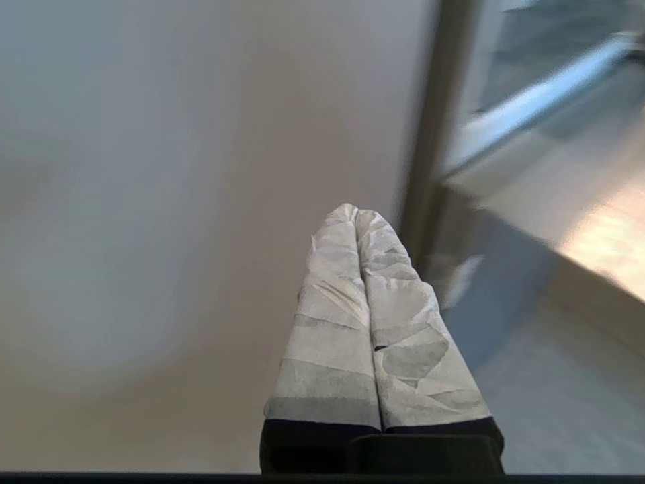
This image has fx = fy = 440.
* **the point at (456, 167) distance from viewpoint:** 483 mm.
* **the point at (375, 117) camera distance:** 396 mm.
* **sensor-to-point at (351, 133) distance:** 390 mm.
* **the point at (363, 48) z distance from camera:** 346 mm.
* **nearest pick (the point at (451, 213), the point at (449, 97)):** The point at (449, 97).
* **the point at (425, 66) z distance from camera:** 384 mm.
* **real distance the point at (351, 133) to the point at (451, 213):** 204 mm.
